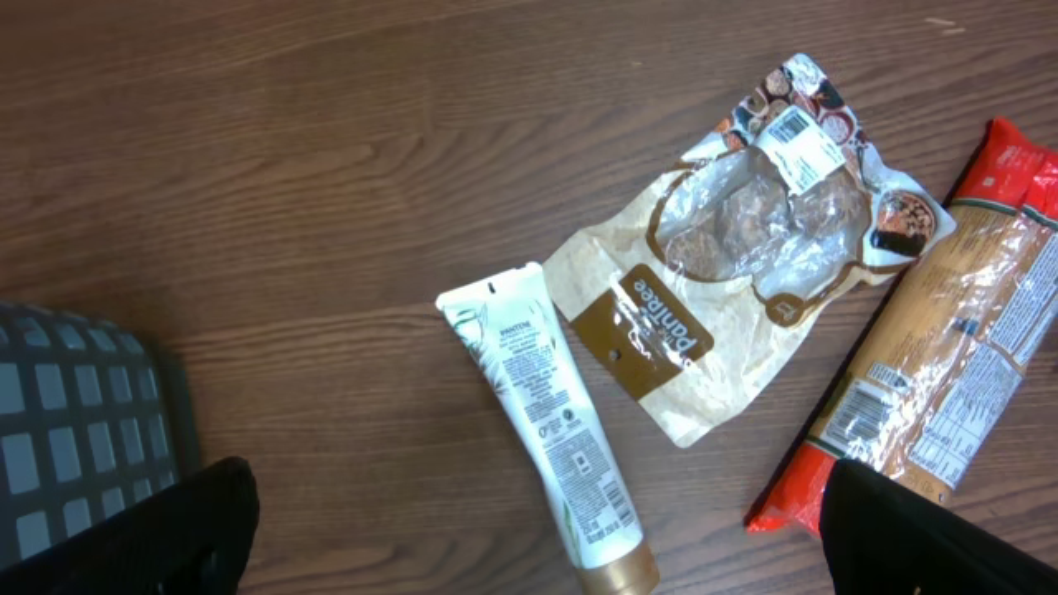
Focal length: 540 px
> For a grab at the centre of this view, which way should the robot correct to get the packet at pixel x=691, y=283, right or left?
right
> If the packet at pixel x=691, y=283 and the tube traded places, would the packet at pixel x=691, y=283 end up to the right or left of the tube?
left
